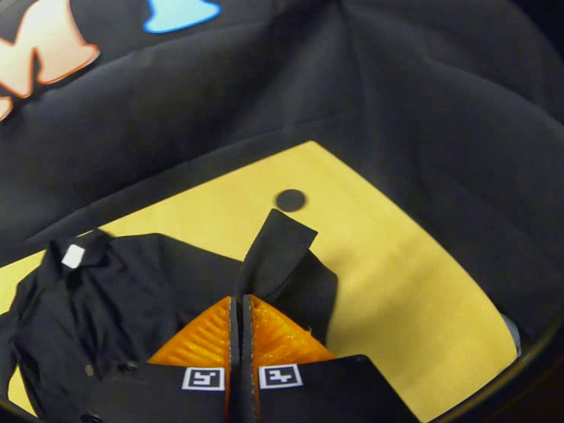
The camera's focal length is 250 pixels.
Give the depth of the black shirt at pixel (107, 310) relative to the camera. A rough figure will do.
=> 10 inches.
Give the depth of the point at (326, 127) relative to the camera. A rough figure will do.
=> 30 inches.
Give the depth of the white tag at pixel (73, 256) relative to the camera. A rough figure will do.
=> 13 inches.
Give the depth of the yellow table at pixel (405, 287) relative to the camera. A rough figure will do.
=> 11 inches.
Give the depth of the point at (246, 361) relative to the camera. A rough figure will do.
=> 3 inches.
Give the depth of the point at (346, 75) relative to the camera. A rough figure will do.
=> 26 inches.
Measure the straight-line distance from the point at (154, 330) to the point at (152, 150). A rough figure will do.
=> 19 inches.
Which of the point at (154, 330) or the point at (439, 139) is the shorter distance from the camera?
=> The point at (154, 330).
